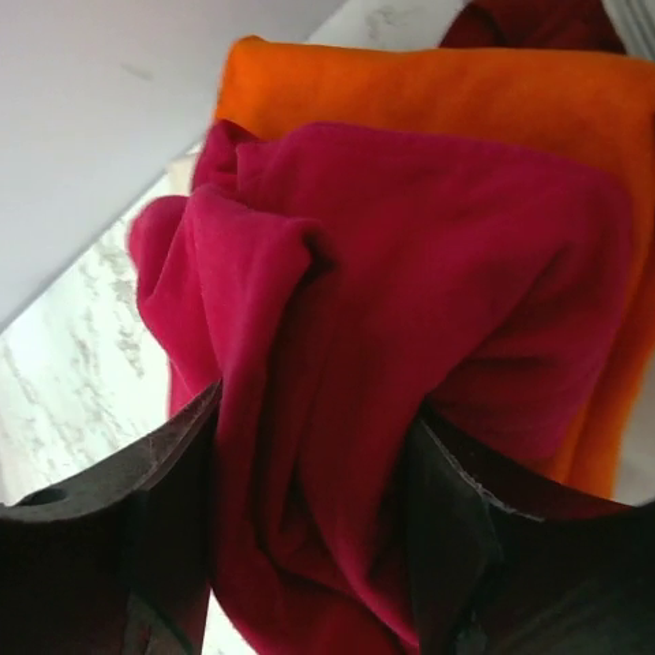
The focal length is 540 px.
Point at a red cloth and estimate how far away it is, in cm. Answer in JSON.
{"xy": [516, 23], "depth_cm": 24.9}
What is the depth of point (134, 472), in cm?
8.9
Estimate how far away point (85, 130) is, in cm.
34.4
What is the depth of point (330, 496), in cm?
11.7
